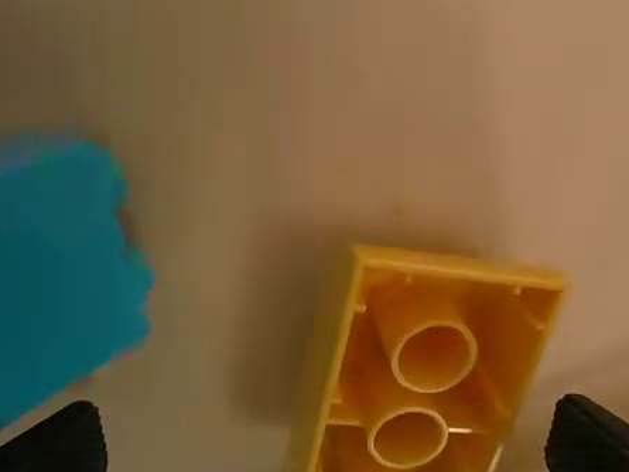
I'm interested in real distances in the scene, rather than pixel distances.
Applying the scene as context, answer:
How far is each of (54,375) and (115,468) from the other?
1.86 inches

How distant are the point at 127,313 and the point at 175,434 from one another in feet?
0.134

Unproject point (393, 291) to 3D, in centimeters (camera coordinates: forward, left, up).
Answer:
(8.9, -1.3, -0.9)

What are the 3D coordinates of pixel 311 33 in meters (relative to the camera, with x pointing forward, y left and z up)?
(0.084, 0.000, 0.031)

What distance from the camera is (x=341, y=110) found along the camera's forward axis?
0.290 feet

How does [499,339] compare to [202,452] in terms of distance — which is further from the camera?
[202,452]

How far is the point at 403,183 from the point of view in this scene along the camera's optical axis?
9.4cm

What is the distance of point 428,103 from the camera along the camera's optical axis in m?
0.088

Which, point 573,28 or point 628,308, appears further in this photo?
point 628,308

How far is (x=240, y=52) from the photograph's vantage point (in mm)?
85

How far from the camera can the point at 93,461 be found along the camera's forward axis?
0.303 ft

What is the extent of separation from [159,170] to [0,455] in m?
0.047

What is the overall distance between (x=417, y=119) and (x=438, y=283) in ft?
0.088

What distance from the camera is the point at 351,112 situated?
3.48 inches

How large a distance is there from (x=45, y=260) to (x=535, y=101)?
7.8 cm

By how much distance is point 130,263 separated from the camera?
8.4 centimetres

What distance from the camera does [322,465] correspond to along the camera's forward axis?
0.100 m

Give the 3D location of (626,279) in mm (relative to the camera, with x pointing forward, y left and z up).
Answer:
(106, -61, -8)

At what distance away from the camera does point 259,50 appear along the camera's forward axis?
0.280 feet

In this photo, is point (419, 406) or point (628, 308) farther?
point (628, 308)

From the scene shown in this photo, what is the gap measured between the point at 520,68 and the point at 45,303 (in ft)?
0.259
